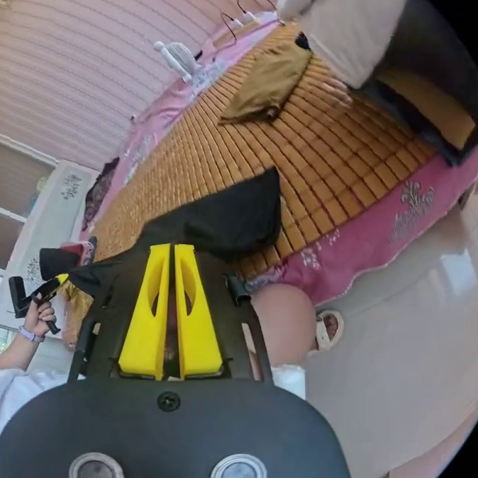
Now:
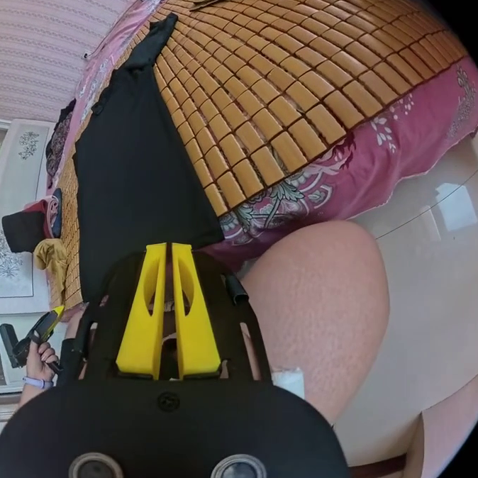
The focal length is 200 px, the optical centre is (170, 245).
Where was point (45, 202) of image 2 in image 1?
[81, 246]
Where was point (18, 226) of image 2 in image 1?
[53, 260]
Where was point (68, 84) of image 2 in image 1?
[114, 141]
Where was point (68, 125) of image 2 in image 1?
[110, 181]
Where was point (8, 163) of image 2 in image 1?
[50, 199]
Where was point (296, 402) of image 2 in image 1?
on the gripper
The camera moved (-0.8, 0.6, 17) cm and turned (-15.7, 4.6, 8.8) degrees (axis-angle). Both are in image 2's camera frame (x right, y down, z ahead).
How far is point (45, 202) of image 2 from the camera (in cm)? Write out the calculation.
Same point in image 1: (81, 246)
Lens distortion: too large to triangulate
Depth ≈ 82.1 cm
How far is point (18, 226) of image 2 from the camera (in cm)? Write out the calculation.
Same point in image 1: (53, 260)
Lens distortion: too large to triangulate
Depth ≈ 81.5 cm
